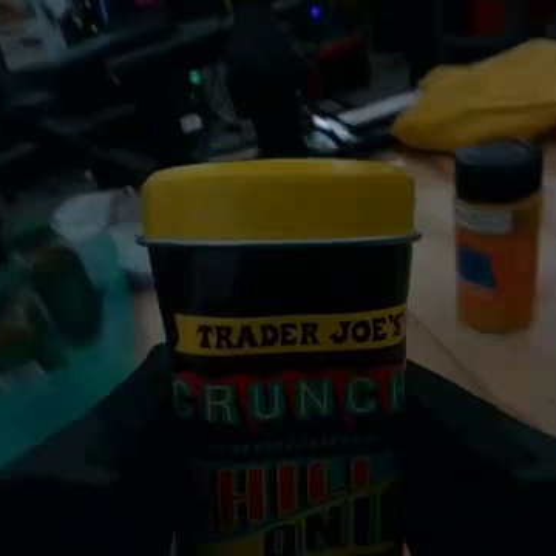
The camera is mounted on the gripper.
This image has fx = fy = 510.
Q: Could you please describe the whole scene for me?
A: A dark Trader Joe's container with a yellow lid stands in the foreground of a dimly lit scene. To its right is an orange bottle with a black cap on a light brown surface, with a yellow package behind it. The background is dark and cluttered, and something teal is on the left.
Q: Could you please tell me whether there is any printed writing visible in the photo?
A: Yes, there is printed writing in view.
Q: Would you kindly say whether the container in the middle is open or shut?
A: Shut, with its lid on.
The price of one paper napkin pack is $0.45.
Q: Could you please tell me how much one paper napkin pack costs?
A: One paper napkin pack costs $0.45.
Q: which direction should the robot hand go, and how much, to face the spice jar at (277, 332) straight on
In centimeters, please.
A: left by 0.5; up by 2.2
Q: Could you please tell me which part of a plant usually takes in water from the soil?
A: The roots.
